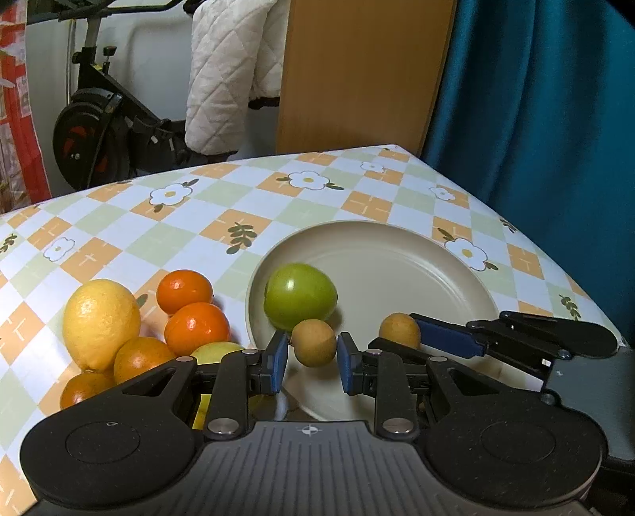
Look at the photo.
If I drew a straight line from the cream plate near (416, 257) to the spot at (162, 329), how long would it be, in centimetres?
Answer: 22.7 cm
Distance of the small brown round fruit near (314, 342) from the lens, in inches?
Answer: 5.8 in
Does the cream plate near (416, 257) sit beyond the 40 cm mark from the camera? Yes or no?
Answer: No
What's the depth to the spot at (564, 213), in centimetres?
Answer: 35.1 cm
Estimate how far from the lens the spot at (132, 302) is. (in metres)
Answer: 0.168 m
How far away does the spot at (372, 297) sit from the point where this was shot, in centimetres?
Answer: 23.8 cm
